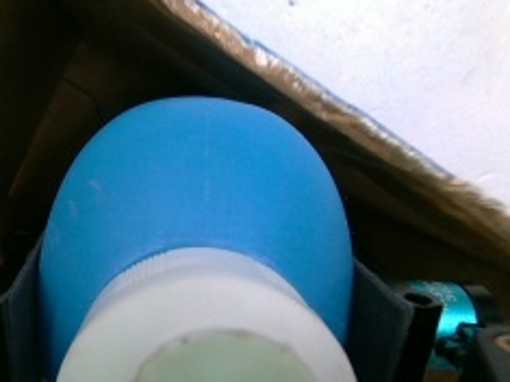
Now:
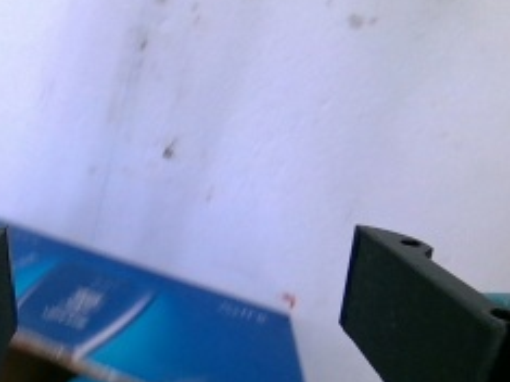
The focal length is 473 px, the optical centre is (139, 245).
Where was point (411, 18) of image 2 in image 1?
out of view
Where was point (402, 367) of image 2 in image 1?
on the gripper
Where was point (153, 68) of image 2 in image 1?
out of view
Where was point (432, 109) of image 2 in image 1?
out of view
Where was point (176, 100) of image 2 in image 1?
out of view
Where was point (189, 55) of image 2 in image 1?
out of view
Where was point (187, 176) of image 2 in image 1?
out of view
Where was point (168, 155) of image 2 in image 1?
out of view
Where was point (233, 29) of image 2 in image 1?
out of view
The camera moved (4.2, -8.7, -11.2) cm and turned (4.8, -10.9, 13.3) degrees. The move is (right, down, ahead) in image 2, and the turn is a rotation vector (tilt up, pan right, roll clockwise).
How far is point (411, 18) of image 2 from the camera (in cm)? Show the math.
In image 1: out of view, so can't triangulate
Estimated depth ≈ 28.9 cm
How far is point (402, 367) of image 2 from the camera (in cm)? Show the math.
In image 1: it moves with the camera, so can't triangulate
Estimated depth ≈ 8.6 cm
